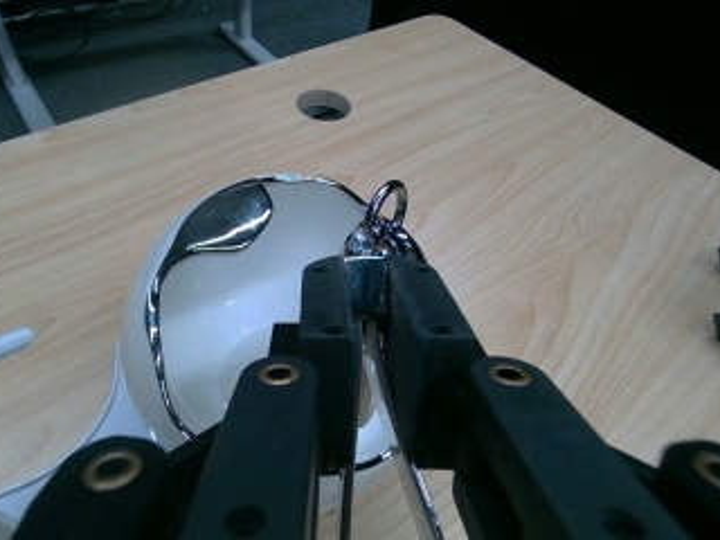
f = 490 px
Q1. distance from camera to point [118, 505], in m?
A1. about 0.049 m

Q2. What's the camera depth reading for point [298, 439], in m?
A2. about 0.058 m

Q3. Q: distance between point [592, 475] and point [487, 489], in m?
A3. about 0.019 m

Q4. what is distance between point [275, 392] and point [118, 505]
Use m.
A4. about 0.024 m

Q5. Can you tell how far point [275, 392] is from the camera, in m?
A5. about 0.067 m

